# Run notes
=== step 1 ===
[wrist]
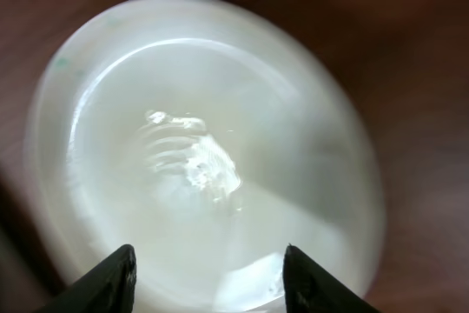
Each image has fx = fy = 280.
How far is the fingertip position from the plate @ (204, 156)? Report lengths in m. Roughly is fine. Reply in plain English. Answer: Straight-line range from the fingertips to the plate @ (204, 156): 0.07 m.
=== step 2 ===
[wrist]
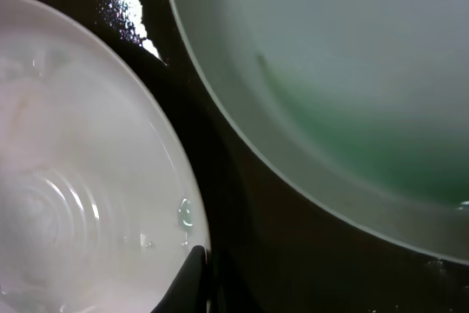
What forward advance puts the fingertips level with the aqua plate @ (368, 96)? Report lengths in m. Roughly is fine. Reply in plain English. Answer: The gripper's remaining advance to be level with the aqua plate @ (368, 96) is 0.02 m.
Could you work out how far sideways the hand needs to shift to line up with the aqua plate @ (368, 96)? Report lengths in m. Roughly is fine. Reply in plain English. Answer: To be in line with the aqua plate @ (368, 96), the fingertips should slide 0.05 m to the right.
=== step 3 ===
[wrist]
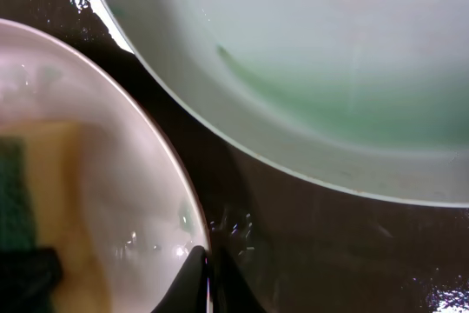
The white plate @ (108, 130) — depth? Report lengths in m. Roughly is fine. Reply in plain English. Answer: Relative to the camera, the white plate @ (108, 130) sits at a depth of 0.11 m.
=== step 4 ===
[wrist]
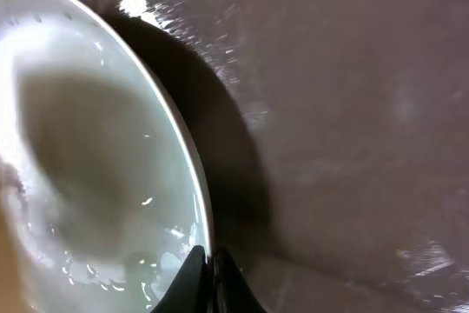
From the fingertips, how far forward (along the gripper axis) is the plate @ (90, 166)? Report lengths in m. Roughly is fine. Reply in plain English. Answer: The forward offset of the plate @ (90, 166) from the gripper's fingertips along the gripper's pointing direction is 0.04 m.
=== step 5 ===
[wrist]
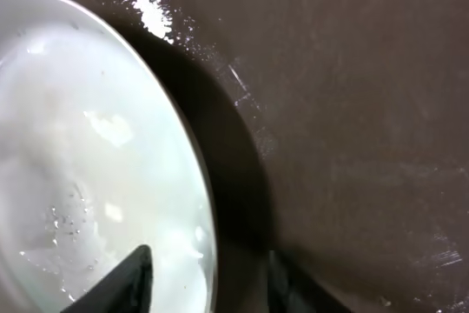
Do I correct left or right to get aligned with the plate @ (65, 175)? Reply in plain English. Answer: To line up with the plate @ (65, 175), the gripper must shift left.
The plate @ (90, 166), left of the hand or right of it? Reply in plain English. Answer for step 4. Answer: Aligning the TCP with the plate @ (90, 166) requires a shift to the left.
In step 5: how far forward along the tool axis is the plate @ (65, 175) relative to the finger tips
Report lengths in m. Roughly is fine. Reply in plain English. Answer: The approach-axis offset between the TCP and the plate @ (65, 175) is 0.05 m.
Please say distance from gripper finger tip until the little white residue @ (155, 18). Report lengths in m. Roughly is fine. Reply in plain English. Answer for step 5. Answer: The gap between the jaw tips and the little white residue @ (155, 18) is about 0.09 m.
